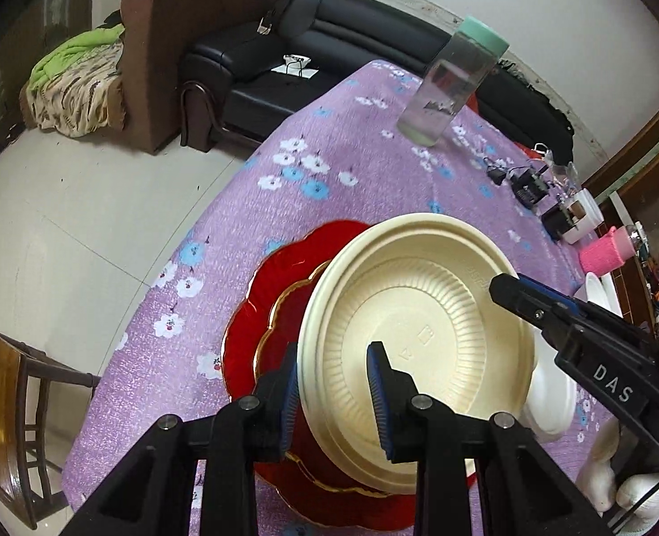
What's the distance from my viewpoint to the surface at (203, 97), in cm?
93.1
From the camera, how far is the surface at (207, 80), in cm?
85.9
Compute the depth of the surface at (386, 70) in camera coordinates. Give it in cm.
46.5
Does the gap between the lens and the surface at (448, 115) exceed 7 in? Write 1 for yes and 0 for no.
1
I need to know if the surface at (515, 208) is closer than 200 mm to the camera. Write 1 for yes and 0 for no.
0
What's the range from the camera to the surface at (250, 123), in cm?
97.6
